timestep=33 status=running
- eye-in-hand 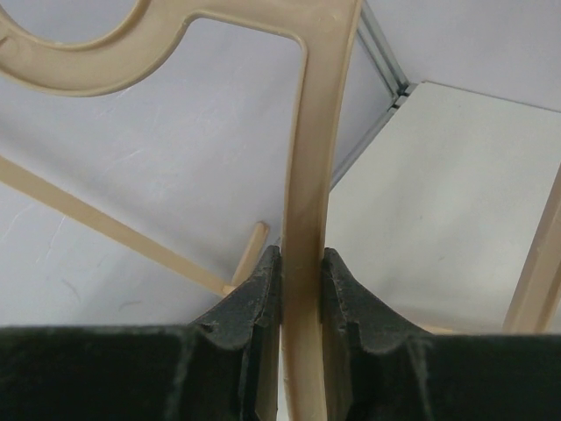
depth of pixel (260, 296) 9.5 cm.
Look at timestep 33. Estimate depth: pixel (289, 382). 13.3 cm.
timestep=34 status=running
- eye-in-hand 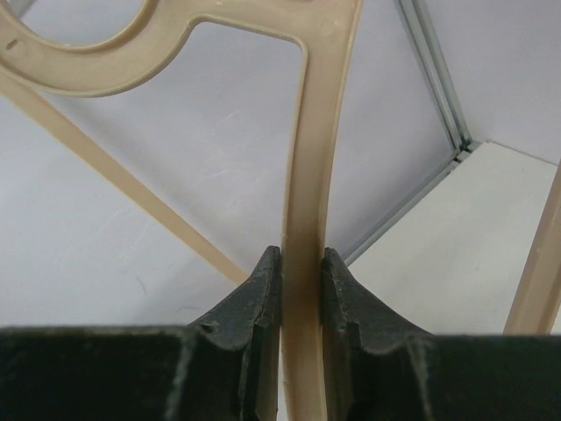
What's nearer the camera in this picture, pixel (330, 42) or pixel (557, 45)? Pixel (330, 42).
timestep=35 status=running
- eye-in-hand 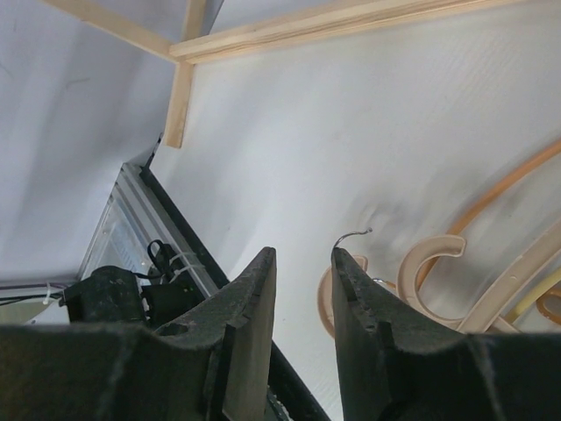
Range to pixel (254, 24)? 44.5 cm.
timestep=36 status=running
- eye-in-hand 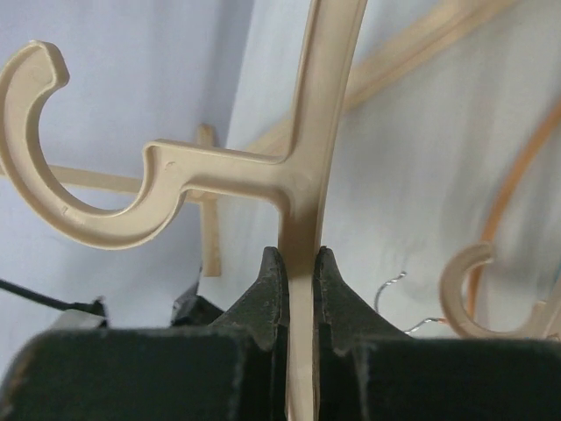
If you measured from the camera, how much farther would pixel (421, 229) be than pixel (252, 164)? 22.0 cm.
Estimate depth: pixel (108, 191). 62.9 cm.
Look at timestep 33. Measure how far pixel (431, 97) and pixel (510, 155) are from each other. 18.1 cm.
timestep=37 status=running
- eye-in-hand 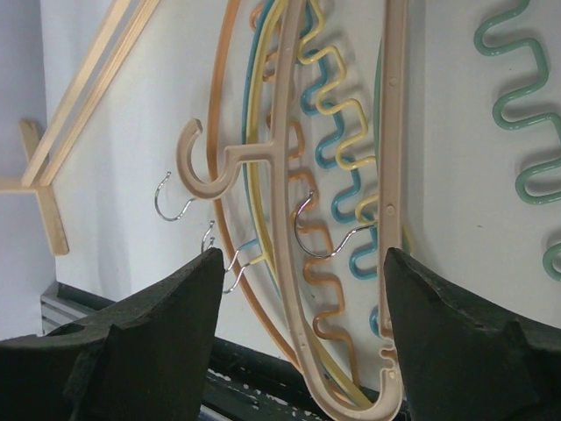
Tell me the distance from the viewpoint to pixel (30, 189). 69.0 cm.
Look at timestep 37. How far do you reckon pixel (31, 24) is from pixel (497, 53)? 84.3 cm.
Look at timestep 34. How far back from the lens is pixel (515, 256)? 51.5 cm.
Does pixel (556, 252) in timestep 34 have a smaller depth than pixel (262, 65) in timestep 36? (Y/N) Y.
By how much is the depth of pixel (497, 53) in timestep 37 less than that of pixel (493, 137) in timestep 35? 6.9 cm.
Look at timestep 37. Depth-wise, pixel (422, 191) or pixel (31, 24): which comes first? Pixel (422, 191).
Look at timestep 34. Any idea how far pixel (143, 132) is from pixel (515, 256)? 55.2 cm.
